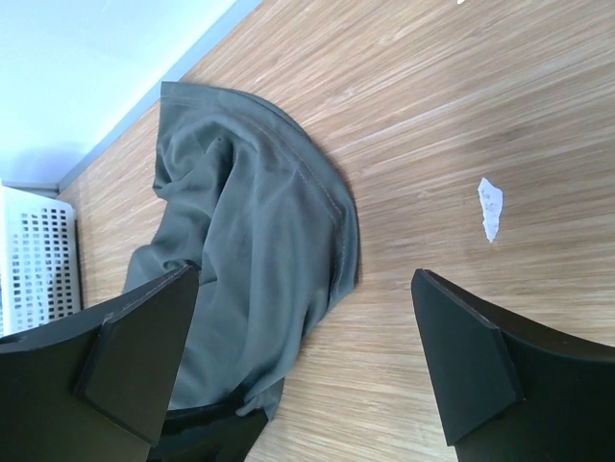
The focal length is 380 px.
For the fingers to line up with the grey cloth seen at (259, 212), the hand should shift 3.0 centimeters left.
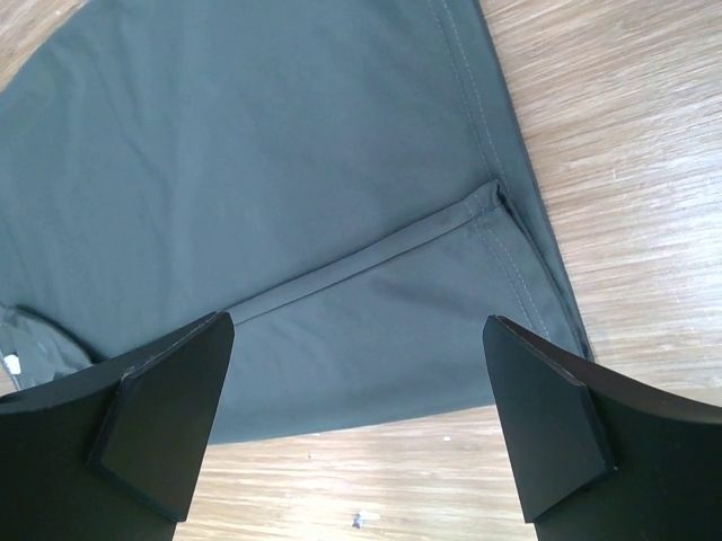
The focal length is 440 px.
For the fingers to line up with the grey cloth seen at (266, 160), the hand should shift 5.8 centimeters left.
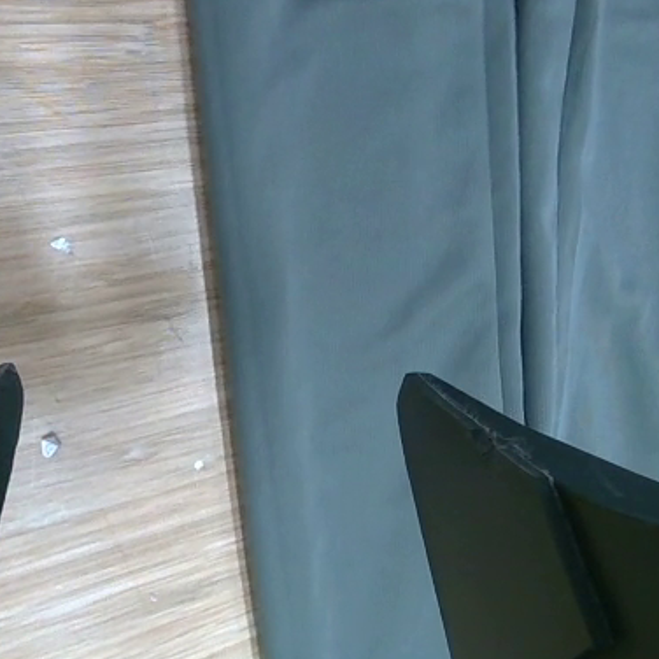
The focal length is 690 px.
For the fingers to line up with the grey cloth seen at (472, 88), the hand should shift 8.1 centimeters right.
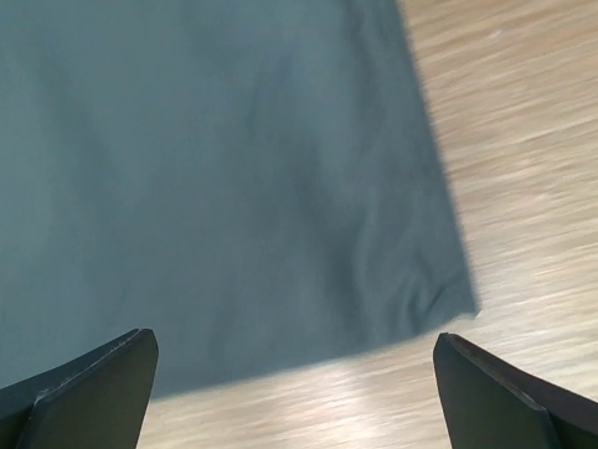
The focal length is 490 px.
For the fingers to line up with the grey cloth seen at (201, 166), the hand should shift 6.6 centimeters left.
